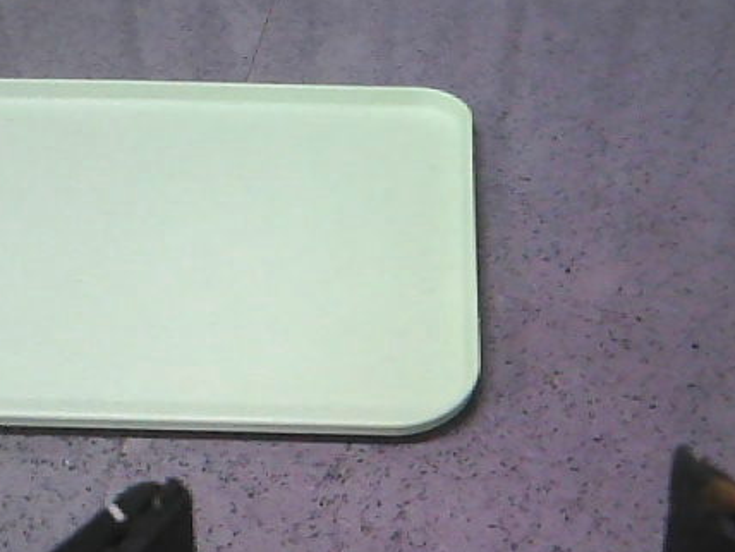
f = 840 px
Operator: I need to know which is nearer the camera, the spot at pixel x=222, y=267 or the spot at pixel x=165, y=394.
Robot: the spot at pixel x=165, y=394
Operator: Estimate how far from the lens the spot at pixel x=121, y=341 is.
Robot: 37.3 centimeters
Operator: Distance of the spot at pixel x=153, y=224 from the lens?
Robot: 43.5 centimeters
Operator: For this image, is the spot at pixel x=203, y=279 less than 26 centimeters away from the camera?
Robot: no
